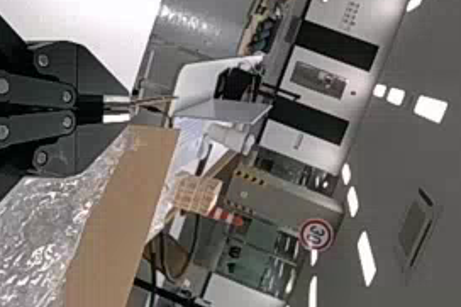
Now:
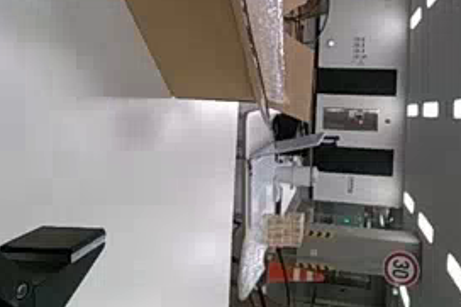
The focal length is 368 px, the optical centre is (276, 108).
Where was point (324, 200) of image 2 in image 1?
[269, 149]
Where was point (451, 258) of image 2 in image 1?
[364, 236]
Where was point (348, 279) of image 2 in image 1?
[269, 224]
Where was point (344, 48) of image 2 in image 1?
[336, 9]
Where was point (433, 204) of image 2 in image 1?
[366, 184]
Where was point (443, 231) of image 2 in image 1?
[366, 211]
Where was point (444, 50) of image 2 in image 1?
[429, 43]
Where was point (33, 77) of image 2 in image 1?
out of view
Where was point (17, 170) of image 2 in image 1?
out of view
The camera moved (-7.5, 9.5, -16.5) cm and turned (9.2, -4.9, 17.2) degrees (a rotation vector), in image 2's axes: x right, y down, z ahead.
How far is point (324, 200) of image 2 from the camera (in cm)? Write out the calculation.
Match in image 1: (269, 149)
Lens distortion: small
With the camera's turn undone = (269, 149) rotated by (-9.2, 4.9, -17.2) degrees = (322, 205)
Disparity in y = 205 − 200 = 5 px, too small to triangulate
Depth ≈ 1066.3 cm
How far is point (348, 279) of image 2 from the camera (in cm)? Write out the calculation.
Match in image 1: (269, 224)
Lens distortion: small
With the camera's turn undone = (269, 224) rotated by (-9.2, 4.9, -17.2) degrees = (347, 285)
Disparity in y = 285 − 279 = 6 px, too small to triangulate
Depth ≈ 1117.8 cm
